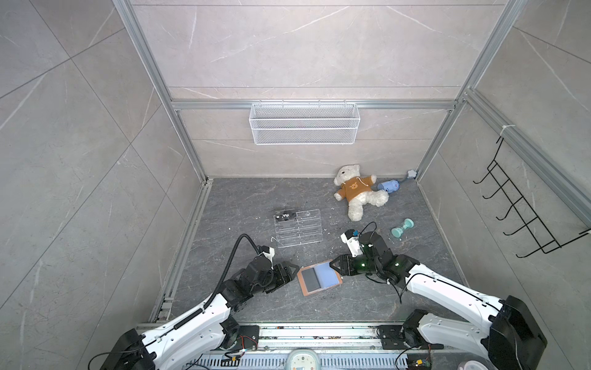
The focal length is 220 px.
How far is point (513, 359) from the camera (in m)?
0.40
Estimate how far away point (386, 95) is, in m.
0.93
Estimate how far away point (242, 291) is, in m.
0.61
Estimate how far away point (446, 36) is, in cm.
76.9
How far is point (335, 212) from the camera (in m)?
1.09
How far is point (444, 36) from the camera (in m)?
0.77
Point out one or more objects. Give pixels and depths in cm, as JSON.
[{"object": "clear acrylic tiered holder", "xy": [298, 227], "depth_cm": 96.9}, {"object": "white round timer device", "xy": [299, 359], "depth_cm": 69.3}, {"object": "white teddy bear brown shirt", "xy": [357, 190], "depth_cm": 105.3}, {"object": "blue cat-shaped toy device", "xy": [391, 187], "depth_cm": 113.3}, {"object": "black wire hook rack", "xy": [547, 244], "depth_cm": 58.9}, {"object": "white wire mesh basket", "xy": [282, 120], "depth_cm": 92.3}]
